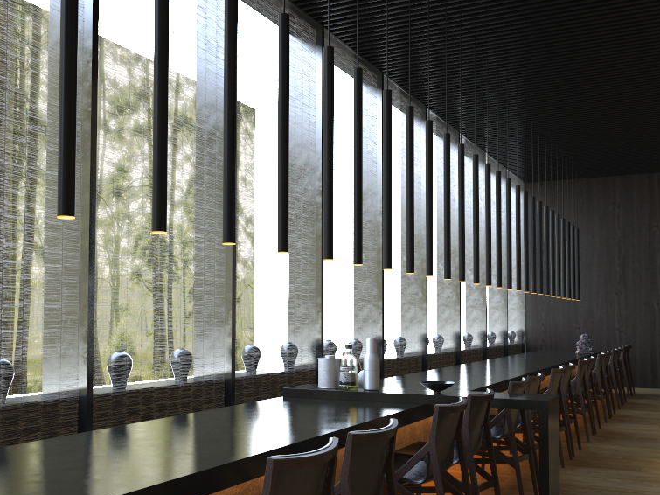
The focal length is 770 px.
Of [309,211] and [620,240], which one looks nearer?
[309,211]

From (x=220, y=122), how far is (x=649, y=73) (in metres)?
5.31

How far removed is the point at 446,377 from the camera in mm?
7144

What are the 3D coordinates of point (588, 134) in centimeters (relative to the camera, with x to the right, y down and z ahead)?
(376, -164, 1143)

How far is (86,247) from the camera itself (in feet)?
14.4

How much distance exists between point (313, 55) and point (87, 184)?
3444 mm

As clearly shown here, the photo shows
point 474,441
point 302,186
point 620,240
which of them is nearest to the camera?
point 474,441

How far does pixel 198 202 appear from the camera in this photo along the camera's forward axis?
19.4 ft

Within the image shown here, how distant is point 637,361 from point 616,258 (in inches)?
76.2

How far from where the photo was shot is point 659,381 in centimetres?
1402

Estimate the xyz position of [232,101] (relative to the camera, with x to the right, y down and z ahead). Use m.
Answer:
(-0.45, -0.67, 3.62)

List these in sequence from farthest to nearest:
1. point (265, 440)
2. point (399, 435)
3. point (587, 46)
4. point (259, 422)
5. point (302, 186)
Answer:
point (587, 46) > point (302, 186) > point (399, 435) > point (259, 422) > point (265, 440)

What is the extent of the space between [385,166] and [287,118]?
1486 mm

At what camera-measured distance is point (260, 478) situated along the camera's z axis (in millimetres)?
3655

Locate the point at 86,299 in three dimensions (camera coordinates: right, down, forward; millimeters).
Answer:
(-1384, 295, 4354)

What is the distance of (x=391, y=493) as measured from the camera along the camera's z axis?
3129 mm

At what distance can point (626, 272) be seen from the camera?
47.4 feet

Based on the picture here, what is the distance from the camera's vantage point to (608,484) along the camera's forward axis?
228 inches

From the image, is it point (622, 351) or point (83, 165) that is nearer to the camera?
point (83, 165)

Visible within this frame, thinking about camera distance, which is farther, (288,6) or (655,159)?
(655,159)

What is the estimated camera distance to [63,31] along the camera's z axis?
2693 mm

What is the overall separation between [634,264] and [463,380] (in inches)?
350

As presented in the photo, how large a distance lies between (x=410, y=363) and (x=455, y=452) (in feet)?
15.8
